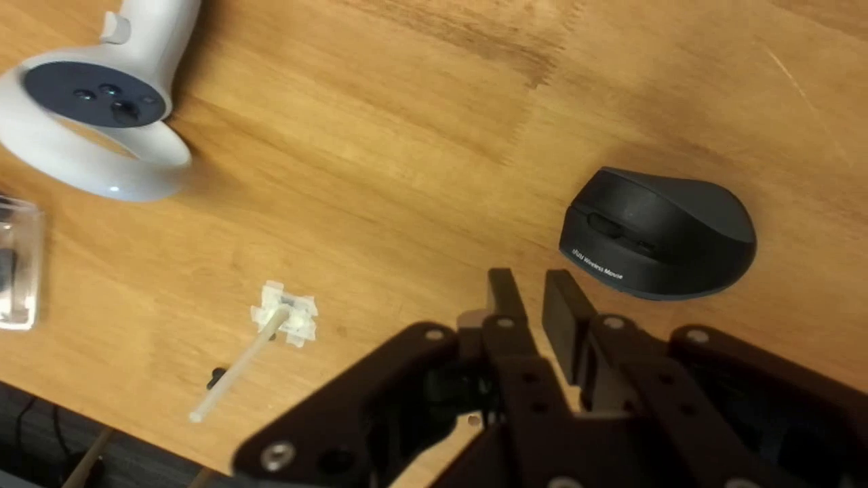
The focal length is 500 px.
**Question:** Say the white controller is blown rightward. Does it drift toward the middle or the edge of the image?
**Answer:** The middle.

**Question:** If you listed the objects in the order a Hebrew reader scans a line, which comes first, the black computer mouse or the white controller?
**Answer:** The black computer mouse.

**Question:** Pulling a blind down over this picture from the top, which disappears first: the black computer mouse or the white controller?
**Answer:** The white controller.

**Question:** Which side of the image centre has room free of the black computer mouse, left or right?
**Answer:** Left.

